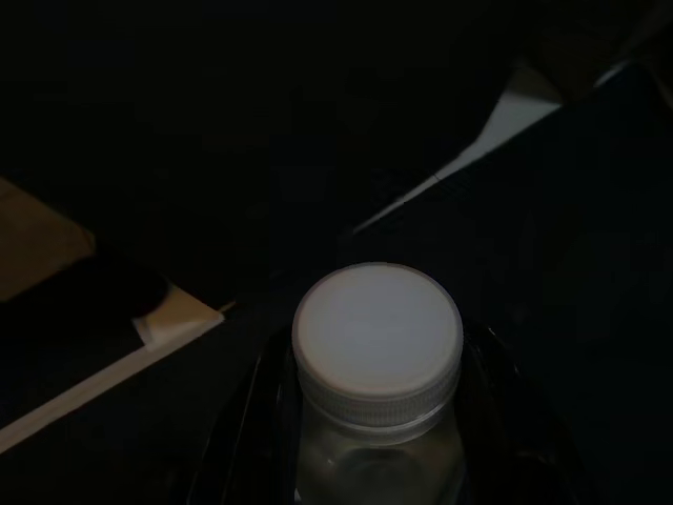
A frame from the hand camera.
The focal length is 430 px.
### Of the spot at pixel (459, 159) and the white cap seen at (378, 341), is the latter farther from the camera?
No

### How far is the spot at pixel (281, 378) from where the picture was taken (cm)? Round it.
Approx. 8 cm

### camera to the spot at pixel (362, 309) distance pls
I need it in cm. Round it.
Approx. 9 cm

